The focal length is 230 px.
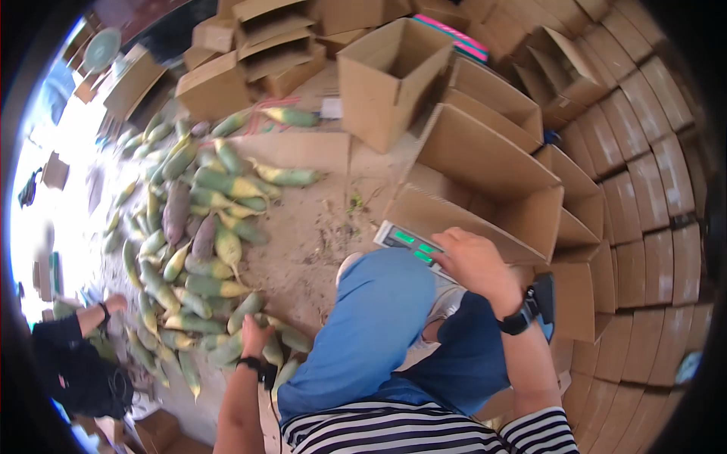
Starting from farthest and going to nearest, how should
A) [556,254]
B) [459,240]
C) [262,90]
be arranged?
[262,90] > [556,254] > [459,240]

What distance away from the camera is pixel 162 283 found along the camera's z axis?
518 millimetres

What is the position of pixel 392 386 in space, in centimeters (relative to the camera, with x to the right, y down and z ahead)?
(4.8, 28.5, 35.4)

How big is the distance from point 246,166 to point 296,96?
37.4 centimetres

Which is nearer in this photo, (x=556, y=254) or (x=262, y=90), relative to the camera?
(x=556, y=254)

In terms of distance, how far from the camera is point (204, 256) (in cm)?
55.5

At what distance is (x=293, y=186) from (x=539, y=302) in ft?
2.340

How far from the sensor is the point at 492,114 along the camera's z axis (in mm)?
514

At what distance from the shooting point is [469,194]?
0.647 m

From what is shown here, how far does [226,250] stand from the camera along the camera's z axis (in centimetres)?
61.0

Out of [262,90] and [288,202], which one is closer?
[288,202]

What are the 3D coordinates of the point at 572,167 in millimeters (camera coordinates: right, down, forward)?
(727, -220, 559)

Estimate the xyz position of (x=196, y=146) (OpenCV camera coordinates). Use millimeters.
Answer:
(-633, -310, 656)

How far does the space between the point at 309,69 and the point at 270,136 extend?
0.349m

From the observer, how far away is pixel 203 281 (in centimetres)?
54.8

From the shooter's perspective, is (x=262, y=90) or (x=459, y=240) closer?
(x=459, y=240)

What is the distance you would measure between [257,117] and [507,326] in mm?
985

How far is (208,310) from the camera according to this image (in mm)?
521

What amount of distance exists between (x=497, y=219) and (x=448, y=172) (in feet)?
0.677

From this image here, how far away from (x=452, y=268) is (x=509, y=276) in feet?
0.280

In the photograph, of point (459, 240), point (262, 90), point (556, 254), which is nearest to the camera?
point (459, 240)

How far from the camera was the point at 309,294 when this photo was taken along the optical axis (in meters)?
0.686

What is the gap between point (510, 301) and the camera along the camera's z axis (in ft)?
0.838
